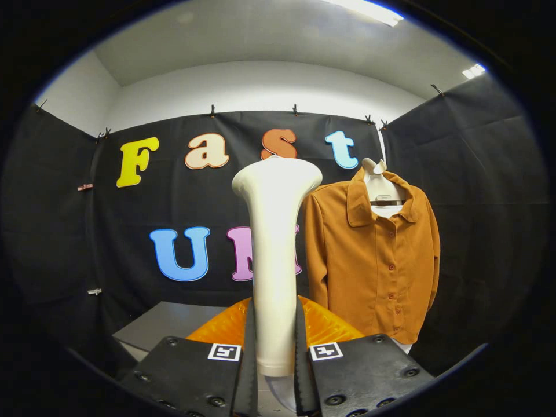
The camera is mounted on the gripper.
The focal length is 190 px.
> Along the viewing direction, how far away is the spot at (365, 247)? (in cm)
41.2 cm.
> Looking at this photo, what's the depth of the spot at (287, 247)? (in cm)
13.3 cm.
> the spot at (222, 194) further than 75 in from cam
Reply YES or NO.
NO.
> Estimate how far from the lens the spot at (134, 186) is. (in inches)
32.5 in.
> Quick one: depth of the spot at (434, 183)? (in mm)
776 mm.
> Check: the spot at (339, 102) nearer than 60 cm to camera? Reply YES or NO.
NO.
